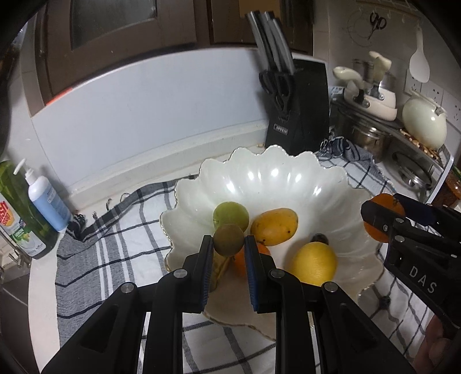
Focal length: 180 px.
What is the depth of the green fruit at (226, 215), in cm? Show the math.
True size: about 4.7 cm
Edge pixels: (213, 214), (249, 217)
Apparent size = sqrt((249 - 213)^2 + (217 - 214)^2) = 36 px
Depth = focal length * true size / apparent size = 180 * 4.7 / 36 = 23.5 cm
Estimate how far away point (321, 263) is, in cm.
15.4
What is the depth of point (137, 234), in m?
0.264
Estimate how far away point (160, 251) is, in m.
0.240
